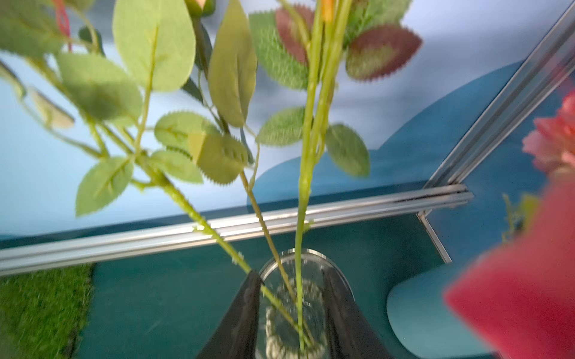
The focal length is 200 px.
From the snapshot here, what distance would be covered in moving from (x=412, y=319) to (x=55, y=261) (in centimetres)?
58.7

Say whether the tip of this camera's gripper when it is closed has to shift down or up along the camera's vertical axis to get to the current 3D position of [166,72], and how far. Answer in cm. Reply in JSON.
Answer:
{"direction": "up", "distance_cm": 10.1}

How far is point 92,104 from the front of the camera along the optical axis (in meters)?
0.102

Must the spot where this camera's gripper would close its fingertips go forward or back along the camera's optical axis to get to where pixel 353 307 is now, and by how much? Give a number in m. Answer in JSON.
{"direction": "back", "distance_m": 0.030}

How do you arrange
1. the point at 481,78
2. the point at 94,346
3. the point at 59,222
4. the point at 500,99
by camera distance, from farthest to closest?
the point at 59,222
the point at 94,346
the point at 500,99
the point at 481,78

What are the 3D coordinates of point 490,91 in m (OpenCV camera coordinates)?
(0.297, -0.106, 0.292)

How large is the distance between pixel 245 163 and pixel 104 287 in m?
0.459

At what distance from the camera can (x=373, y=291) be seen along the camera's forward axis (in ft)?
1.252

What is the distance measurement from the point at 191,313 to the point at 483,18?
57.1 centimetres

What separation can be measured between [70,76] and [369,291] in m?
0.463

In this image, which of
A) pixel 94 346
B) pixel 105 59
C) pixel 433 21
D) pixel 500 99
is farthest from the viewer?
pixel 94 346

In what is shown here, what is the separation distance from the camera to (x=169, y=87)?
113 mm

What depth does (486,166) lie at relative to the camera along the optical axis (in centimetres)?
35.2

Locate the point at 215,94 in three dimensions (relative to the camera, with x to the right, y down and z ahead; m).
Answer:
(-0.043, -0.042, 0.120)

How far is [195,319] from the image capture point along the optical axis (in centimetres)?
35.7

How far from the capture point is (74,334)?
1.112 feet

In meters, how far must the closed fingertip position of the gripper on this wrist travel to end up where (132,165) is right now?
0.111

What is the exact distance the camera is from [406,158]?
0.372 m

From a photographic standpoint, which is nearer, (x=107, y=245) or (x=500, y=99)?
(x=500, y=99)

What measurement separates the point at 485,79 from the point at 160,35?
38.1 centimetres

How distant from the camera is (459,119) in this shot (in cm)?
32.2

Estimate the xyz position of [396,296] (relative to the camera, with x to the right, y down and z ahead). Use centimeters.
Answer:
(18.4, 19.8, 33.7)

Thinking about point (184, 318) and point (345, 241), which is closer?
point (184, 318)

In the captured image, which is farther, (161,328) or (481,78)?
(161,328)

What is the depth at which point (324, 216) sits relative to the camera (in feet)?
1.290

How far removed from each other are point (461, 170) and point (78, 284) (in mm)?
757

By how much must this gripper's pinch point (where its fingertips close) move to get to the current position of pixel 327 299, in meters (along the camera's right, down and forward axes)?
(0.010, -0.006, -0.020)
